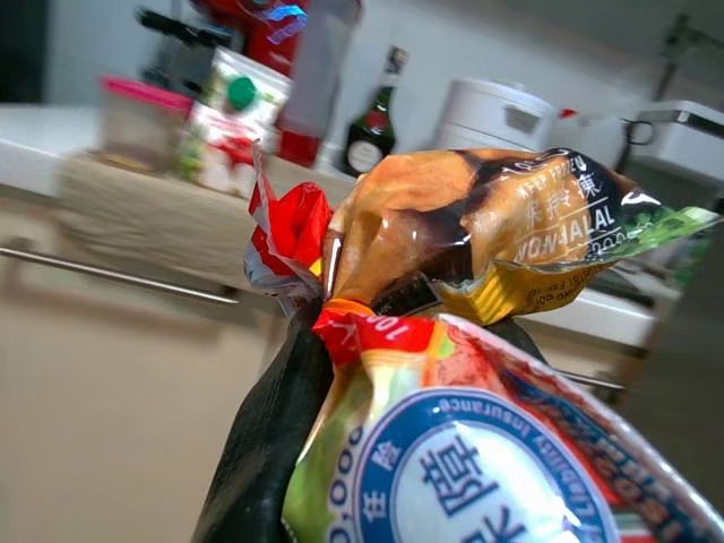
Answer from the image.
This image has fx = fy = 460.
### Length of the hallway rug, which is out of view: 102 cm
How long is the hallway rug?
The hallway rug is 102 cm long.

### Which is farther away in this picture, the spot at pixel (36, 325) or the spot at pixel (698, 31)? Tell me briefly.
The spot at pixel (698, 31) is further.

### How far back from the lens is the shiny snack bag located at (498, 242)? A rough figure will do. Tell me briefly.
About 0.07 m from the camera.

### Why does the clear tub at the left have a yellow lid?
Its lid is pink, not yellow.

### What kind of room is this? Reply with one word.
Kitchen

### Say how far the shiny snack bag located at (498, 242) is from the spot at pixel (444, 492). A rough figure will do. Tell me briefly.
~0.03 m

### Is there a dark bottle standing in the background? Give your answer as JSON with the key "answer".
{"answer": "yes"}

